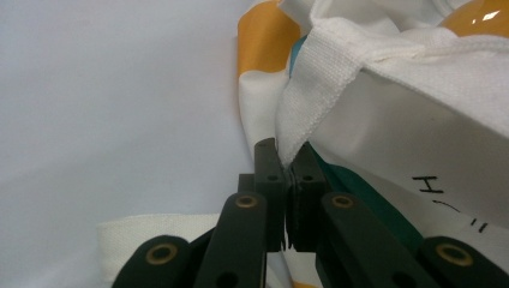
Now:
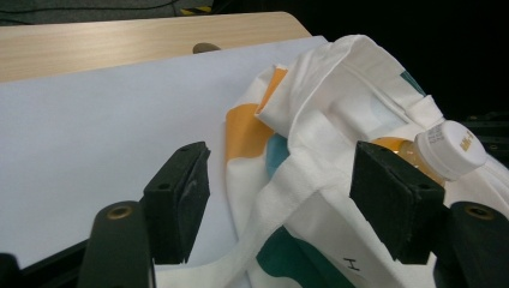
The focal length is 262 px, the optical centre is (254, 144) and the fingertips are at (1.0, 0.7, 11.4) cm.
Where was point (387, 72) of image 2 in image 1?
out of view
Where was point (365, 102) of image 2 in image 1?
out of view
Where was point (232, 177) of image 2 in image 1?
[245, 93]
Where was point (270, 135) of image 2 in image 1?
[296, 38]
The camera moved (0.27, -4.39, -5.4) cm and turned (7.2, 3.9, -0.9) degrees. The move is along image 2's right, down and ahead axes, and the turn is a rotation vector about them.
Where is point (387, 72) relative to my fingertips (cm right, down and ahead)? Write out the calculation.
Same point in image 1: out of view, so can't triangulate
Estimated depth ≈ 23.3 cm
Right of the camera = (x − centre x) × depth / focal length = (387 − 254) × 23.3 / 262 = 11.8 cm
Down from the camera = (y − centre y) × depth / focal length = (72 − 144) × 23.3 / 262 = -6.4 cm
From the fingertips = (right, down, depth) − fingertips = (11.8, -6.4, 23.3) − (1.0, 0.7, 11.4) = (10.8, -7.1, 11.9) cm
Would the fingertips close on that exact spot? no
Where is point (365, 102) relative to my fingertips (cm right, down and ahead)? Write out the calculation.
Same point in image 1: out of view, so can't triangulate
Estimated depth ≈ 24.1 cm
Right of the camera = (x − centre x) × depth / focal length = (365 − 254) × 24.1 / 262 = 10.2 cm
Down from the camera = (y − centre y) × depth / focal length = (102 − 144) × 24.1 / 262 = -3.9 cm
From the fingertips = (right, down, depth) − fingertips = (10.2, -3.9, 24.1) − (1.0, 0.7, 11.4) = (9.2, -4.6, 12.7) cm
Would the fingertips close on that exact spot? no
